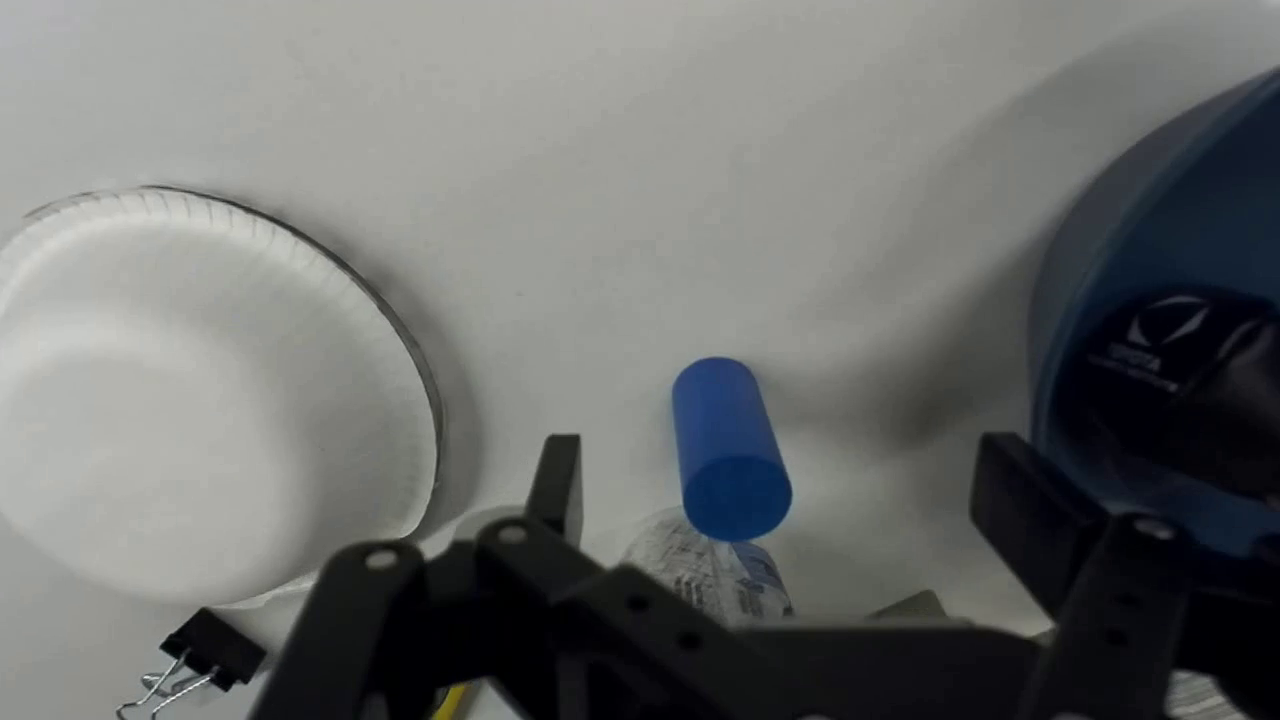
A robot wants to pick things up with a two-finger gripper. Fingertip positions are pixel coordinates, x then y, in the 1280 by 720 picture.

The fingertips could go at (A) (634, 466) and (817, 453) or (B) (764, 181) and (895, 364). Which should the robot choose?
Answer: A

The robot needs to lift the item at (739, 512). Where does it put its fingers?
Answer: [[641, 453], [810, 424]]

